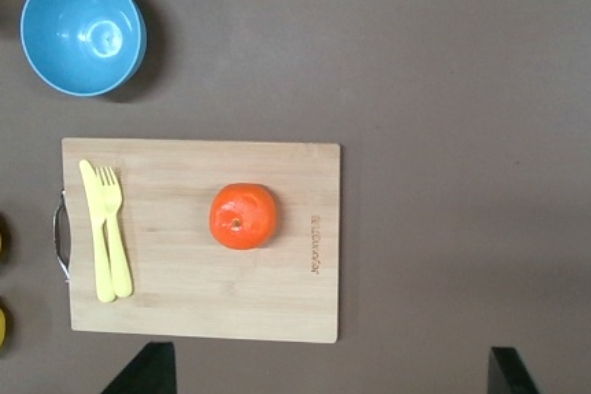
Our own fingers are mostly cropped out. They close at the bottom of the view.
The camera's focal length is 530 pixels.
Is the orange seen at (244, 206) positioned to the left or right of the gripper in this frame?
Should be left.
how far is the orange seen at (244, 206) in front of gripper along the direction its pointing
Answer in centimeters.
Looks like 40.7 cm.
